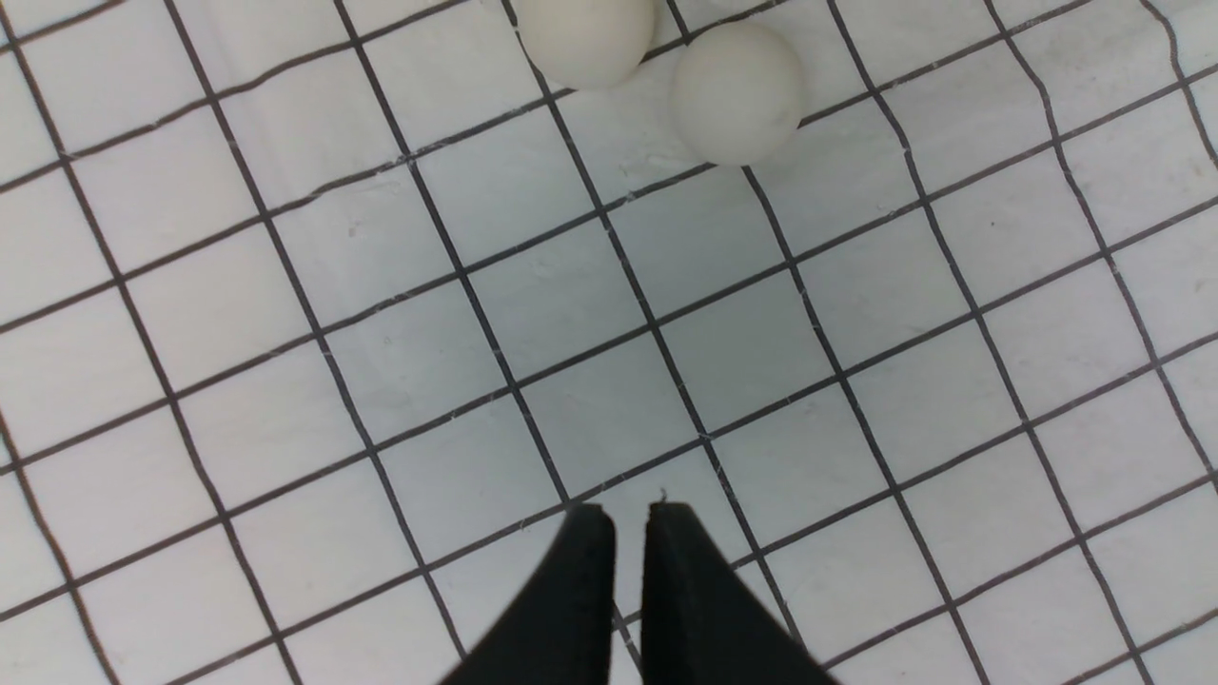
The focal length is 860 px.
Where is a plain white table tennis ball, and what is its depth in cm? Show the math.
Pixel: (737, 82)
Edges: (671, 93), (804, 93)
Span in pixels = 804 - 671 = 133 px
Physical span ~ 3.8 cm
Distance from the camera = focal length * physical span / span in pixels = 860 * 3.8 / 133 = 24.6 cm
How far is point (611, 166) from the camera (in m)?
0.268
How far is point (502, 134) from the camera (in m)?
0.267
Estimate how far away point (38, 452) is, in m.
0.253
